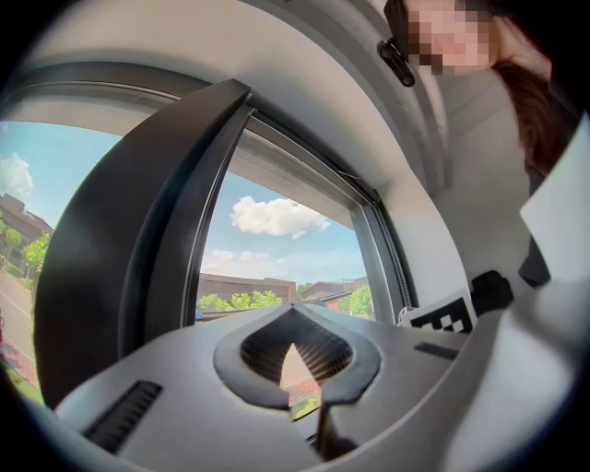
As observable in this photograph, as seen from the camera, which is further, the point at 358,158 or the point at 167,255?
the point at 358,158

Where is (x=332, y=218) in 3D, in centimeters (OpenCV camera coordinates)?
(21.2, -8.1, 66.2)

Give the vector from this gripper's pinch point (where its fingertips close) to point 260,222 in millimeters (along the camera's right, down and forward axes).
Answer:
(-100, -95, 333)

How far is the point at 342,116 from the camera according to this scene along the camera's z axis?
417 mm

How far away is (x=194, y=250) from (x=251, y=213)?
321mm

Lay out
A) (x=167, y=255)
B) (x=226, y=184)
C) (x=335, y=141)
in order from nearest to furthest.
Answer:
(x=167, y=255)
(x=226, y=184)
(x=335, y=141)

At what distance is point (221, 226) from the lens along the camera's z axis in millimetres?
365

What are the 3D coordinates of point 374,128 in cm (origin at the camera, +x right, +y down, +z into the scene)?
(36.0, -45.0, 44.5)

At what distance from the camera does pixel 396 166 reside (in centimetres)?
60.7

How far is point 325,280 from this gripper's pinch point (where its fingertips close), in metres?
0.476

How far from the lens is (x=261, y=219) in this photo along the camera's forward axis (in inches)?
17.62

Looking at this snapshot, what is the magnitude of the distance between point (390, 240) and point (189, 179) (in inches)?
32.64

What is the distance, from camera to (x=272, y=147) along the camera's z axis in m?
0.464

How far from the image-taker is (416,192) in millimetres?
593

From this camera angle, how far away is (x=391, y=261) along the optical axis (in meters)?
0.613

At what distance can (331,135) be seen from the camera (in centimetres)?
49.4

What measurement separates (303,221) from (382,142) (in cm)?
52.6

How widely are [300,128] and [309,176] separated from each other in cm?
22.4

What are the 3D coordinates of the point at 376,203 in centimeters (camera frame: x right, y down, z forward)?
(50.8, -18.7, 72.0)

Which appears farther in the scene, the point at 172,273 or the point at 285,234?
the point at 285,234

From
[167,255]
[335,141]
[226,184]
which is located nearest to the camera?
[167,255]

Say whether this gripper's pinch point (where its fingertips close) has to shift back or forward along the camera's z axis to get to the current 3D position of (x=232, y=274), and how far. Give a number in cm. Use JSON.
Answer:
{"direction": "forward", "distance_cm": 24.5}

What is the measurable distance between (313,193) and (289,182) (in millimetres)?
136

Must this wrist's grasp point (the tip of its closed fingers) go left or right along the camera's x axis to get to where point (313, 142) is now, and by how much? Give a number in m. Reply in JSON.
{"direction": "right", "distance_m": 0.079}

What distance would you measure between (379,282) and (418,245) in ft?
0.919

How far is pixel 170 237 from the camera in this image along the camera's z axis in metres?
0.099
